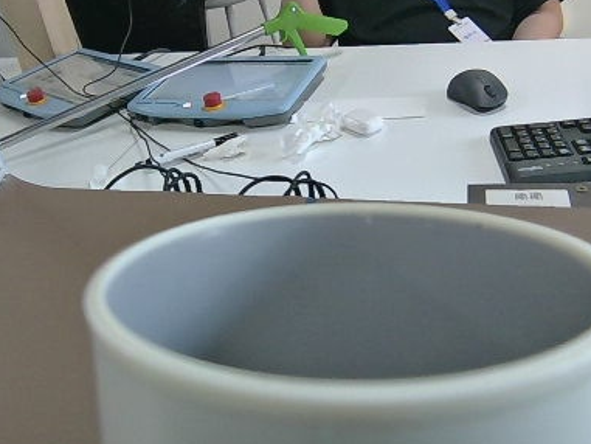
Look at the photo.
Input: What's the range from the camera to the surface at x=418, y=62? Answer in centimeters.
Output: 124.5
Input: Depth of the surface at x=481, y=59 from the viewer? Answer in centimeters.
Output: 121.9
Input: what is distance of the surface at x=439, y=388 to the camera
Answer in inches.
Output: 2.7
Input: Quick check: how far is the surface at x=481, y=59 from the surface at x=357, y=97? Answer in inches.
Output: 9.4
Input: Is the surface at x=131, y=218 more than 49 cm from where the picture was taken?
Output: yes
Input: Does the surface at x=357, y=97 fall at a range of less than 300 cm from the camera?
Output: yes
